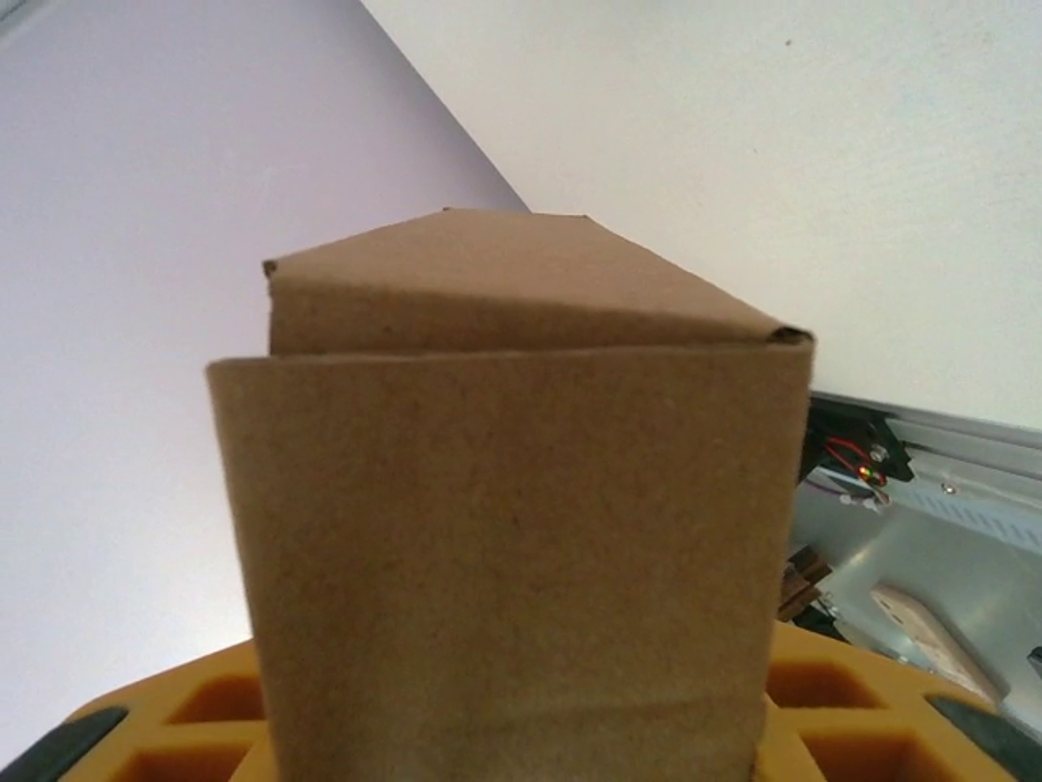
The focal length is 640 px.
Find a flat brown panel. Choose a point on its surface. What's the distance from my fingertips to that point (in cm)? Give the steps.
Where the fingertips would meet: pixel (530, 631), depth ~ 9.4 cm
Flat brown panel: pixel (503, 522), depth ~ 5.1 cm
Forward = object depth - fingertip depth = 5.1 - 9.4 = -4.3 cm
Right of the fingertips ~ -0.3 cm
Down from the fingertips ~ -2.5 cm
Total distance = sqrt(forward**2 + right**2 + down**2) = sqrt((-4.3)**2 + (-0.3)**2 + (-2.5)**2) = 5.0 cm
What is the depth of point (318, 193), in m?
0.648
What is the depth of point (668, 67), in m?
0.346
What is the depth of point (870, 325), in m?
0.370
